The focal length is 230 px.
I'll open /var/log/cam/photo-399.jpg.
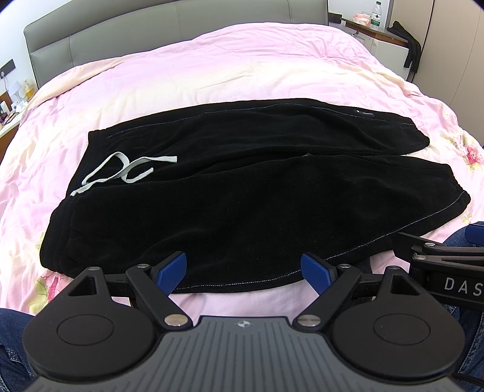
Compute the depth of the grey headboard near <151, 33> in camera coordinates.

821 millimeters

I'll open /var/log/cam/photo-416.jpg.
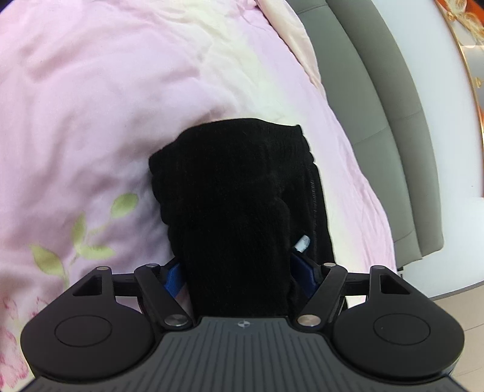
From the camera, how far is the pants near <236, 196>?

122 millimeters

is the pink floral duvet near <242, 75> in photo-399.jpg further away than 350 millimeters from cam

Yes

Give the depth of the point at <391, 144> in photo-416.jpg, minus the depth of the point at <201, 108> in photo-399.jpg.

375 millimeters

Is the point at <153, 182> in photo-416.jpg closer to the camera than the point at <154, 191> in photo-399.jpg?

Yes

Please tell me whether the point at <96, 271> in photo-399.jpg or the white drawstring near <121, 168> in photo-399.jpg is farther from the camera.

The white drawstring near <121, 168> in photo-399.jpg

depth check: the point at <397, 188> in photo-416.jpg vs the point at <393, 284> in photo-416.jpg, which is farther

The point at <397, 188> in photo-416.jpg

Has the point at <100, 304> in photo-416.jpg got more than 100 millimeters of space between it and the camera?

No

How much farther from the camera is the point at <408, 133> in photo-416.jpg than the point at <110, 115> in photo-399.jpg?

332 millimeters

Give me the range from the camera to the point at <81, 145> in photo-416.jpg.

115 millimeters

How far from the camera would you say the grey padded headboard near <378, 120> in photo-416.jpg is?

863 millimeters

